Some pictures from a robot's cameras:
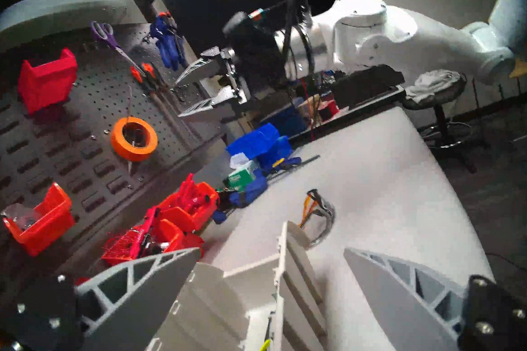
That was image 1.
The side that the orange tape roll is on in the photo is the left.
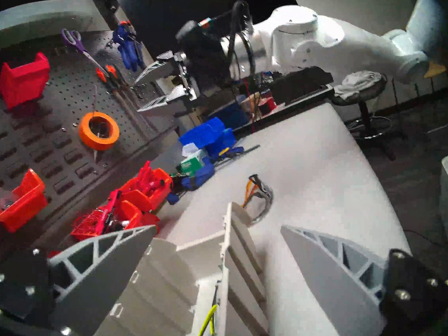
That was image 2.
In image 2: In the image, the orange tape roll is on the left.
